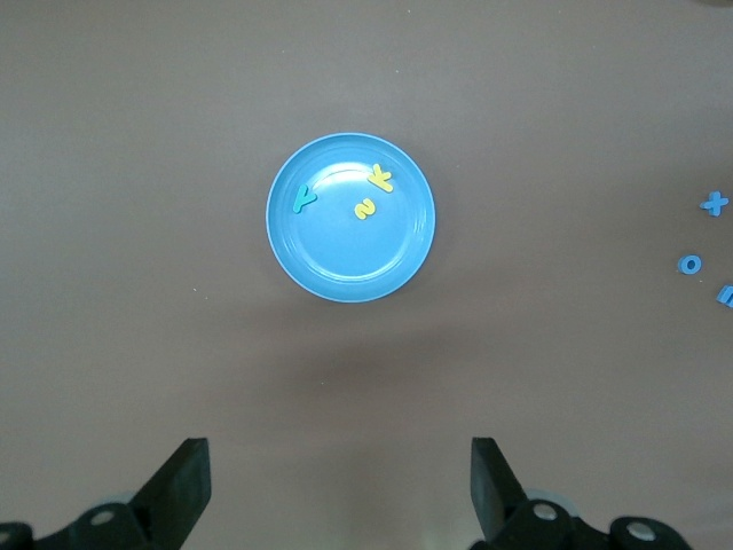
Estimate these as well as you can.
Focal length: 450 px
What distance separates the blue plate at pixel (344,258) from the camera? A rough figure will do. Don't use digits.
fifty-five centimetres

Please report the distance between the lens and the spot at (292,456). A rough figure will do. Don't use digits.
sixty-one centimetres

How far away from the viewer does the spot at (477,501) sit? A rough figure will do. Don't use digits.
fourteen centimetres

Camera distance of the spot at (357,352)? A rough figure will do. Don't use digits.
fifty-eight centimetres

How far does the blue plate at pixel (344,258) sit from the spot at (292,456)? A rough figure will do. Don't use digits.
twenty-eight centimetres

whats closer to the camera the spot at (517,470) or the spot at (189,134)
the spot at (189,134)

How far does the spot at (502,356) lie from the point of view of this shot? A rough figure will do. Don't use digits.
fifty-eight centimetres

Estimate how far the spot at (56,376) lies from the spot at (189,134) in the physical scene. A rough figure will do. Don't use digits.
thirty-six centimetres

